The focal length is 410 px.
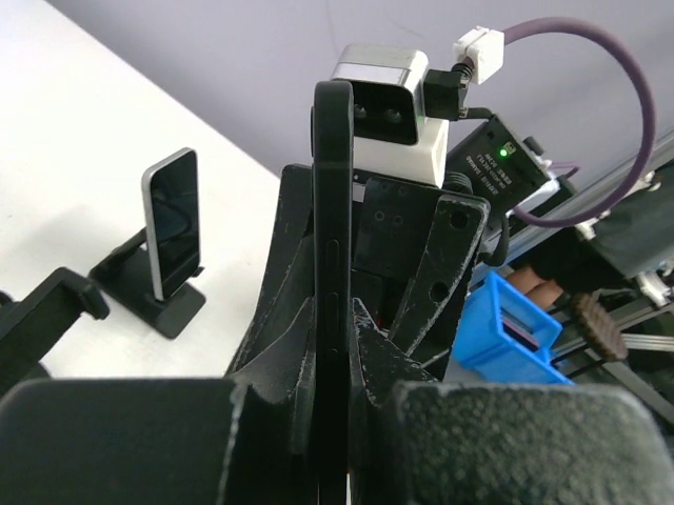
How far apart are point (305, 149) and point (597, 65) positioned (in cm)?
45.8

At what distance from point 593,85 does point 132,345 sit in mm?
683

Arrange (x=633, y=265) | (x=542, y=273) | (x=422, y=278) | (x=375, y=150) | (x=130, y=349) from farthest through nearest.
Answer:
(x=542, y=273) > (x=633, y=265) > (x=130, y=349) > (x=375, y=150) > (x=422, y=278)

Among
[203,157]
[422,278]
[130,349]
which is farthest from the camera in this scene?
[203,157]

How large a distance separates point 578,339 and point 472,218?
2.42 meters

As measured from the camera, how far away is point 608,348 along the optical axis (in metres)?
1.83

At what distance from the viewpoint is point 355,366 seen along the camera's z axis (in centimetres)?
8.6

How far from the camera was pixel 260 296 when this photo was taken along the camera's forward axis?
0.20m

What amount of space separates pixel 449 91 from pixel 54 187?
0.47 meters

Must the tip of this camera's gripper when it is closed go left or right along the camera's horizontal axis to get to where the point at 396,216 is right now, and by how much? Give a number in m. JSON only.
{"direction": "right", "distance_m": 0.030}

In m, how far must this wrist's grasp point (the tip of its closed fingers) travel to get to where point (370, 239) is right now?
0.07

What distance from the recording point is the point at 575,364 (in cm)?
228.6

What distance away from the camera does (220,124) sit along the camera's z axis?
73.7 centimetres

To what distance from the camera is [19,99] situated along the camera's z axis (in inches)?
19.49

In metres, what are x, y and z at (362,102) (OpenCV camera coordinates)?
(0.011, -0.071, 0.187)

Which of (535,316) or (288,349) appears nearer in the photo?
(288,349)

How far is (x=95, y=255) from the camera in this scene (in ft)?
1.47

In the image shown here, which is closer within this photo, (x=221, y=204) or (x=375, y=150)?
(x=375, y=150)

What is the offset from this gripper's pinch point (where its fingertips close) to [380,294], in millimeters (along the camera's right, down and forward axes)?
(23, 1, 67)

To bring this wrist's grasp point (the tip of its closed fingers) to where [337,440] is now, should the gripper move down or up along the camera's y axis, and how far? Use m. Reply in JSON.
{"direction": "down", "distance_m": 0.026}

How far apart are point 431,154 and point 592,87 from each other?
1.762 feet

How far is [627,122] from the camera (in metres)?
0.60

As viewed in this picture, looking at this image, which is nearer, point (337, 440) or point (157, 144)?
point (337, 440)

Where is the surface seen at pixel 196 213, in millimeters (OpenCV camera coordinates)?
(-146, -47, 421)

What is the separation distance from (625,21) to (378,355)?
65.8cm

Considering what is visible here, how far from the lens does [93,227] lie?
463 millimetres

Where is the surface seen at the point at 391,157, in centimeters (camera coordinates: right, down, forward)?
(2.6, -5.1, 20.6)
